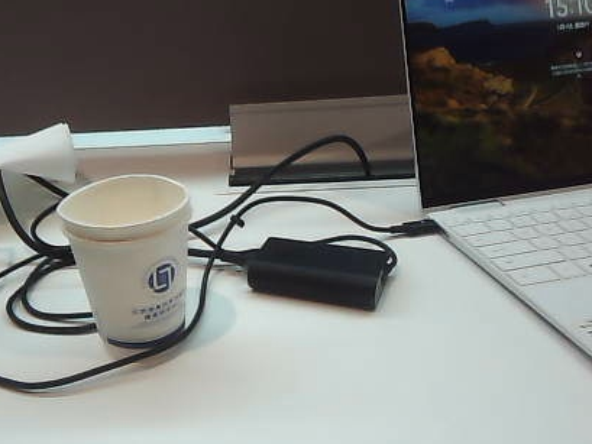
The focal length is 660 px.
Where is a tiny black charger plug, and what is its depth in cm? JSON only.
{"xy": [327, 272], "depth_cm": 43.6}
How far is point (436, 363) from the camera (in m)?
0.38
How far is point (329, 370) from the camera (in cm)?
37.7
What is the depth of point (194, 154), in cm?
73.2
